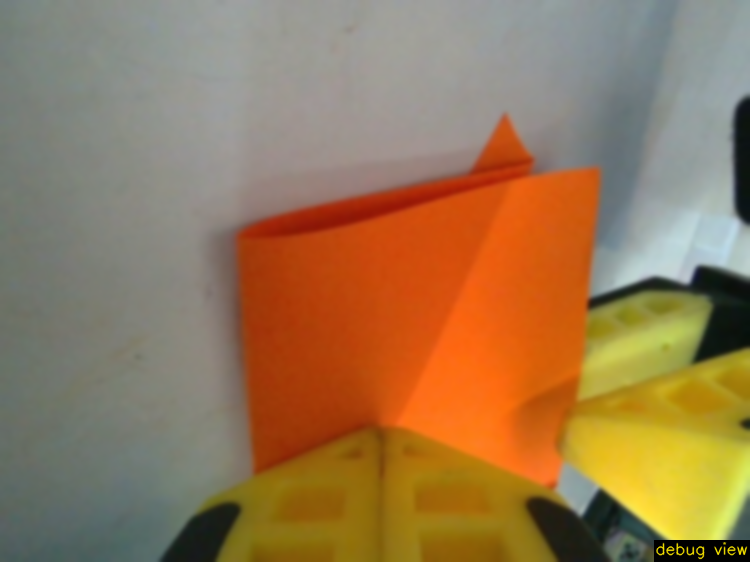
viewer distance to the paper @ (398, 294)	83 millimeters
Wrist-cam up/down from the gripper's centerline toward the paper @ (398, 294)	Up
